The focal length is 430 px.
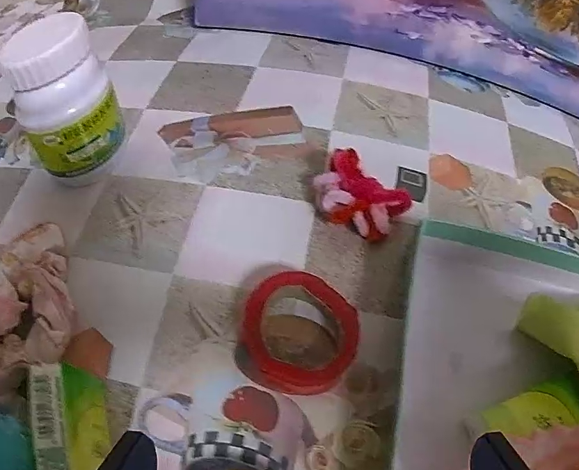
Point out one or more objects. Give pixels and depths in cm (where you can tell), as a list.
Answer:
- beige-pink scrunchie [14,308]: 17.9 cm
- green carton [62,427]: 13.3 cm
- white bottle [62,99]: 19.5 cm
- red tape ring [299,329]
- box [403,365]

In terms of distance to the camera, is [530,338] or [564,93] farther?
[564,93]

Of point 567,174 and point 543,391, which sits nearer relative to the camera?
point 543,391

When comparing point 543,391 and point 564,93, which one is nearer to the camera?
point 543,391

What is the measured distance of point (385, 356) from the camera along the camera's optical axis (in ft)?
0.660

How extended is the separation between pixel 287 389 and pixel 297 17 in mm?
296

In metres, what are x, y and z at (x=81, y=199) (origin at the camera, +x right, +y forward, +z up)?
(-0.130, 0.247, 0.027)

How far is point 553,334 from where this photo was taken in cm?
17.0

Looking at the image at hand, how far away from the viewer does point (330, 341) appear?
0.204m

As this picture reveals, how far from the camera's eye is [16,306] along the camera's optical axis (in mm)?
180

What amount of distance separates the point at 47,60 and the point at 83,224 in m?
0.103

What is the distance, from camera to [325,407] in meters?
0.187

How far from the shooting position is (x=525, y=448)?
0.138m

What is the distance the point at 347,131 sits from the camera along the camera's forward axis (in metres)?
0.281

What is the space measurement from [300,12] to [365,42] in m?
0.060

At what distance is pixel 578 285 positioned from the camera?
21.4 centimetres

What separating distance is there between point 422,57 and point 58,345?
339 millimetres

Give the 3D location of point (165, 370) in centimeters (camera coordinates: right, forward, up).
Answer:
(-6.1, 19.3, -6.3)
